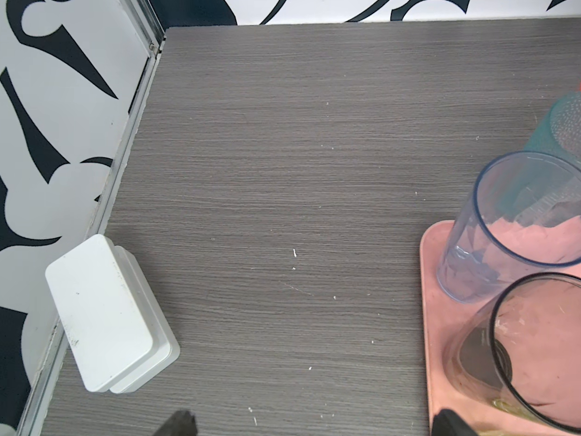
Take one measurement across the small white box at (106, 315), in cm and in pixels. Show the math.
Actual size ≈ 14.9 cm
Edges: (73, 248), (141, 385)
Size in pixels = √((141 − 73)² + (385 − 248)²) = 153 px
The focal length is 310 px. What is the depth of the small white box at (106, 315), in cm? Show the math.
Depth = focal length × actual size ÷ size in pixels = 310 × 14.9 ÷ 153 = 30.2 cm
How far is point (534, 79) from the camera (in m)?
0.433
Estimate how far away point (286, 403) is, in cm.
30.9
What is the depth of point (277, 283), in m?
0.354
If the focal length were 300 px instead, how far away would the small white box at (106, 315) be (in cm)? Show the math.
Depth = focal length × actual size ÷ size in pixels = 300 × 14.9 ÷ 153 = 29.2 cm
